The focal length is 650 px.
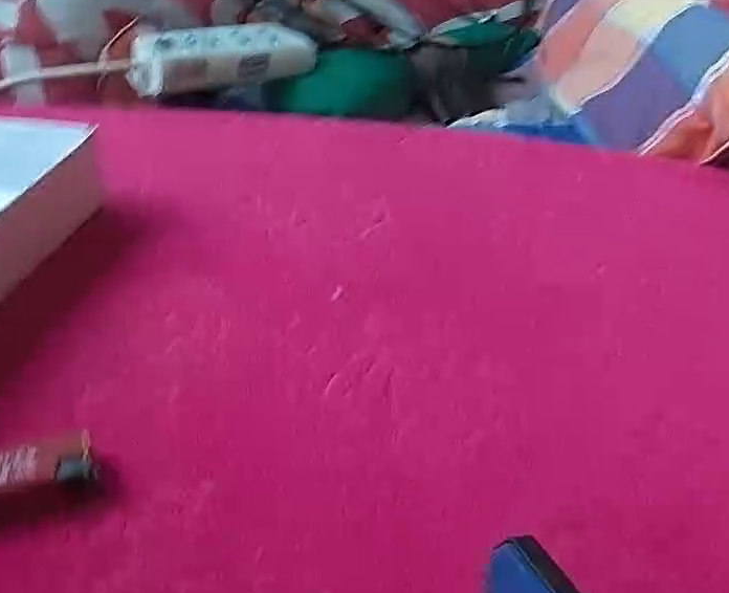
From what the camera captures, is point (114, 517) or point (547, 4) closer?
point (114, 517)

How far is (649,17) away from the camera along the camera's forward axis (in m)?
0.371

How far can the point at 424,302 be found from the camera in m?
0.222

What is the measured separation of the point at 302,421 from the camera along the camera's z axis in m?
0.176

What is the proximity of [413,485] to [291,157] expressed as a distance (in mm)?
188

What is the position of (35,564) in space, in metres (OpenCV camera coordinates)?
(-0.078, 0.066, 0.132)

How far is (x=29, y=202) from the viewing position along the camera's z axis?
0.698 feet

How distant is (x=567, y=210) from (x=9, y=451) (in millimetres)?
239

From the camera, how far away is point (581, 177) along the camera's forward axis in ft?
0.996

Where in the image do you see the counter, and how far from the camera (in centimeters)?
(433,313), 21.7 centimeters

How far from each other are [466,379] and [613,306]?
7.3cm

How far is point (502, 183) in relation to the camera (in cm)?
29.1

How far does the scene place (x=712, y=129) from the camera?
12.27 inches

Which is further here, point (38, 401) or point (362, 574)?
point (38, 401)

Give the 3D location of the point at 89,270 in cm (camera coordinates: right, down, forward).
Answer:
(-10.3, -1.1, 22.7)

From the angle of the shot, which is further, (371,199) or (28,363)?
(371,199)

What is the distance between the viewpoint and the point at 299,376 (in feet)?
0.625

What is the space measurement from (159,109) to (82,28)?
102 millimetres
